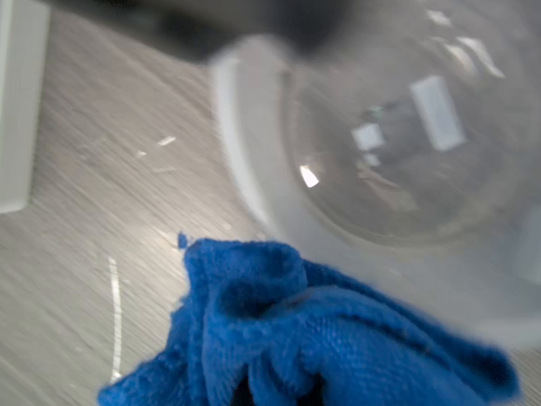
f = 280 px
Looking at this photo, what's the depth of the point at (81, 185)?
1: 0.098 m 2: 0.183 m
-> 2
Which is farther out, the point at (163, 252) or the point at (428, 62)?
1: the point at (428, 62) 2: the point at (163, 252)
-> 2
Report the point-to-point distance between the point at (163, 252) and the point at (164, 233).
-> 0.011 m
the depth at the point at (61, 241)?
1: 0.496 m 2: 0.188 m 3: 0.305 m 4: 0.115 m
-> 2
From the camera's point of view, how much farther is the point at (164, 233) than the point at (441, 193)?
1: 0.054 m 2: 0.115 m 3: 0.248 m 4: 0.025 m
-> 4
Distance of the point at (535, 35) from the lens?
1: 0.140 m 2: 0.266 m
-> 1
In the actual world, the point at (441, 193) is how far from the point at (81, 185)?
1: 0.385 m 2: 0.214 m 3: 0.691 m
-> 2
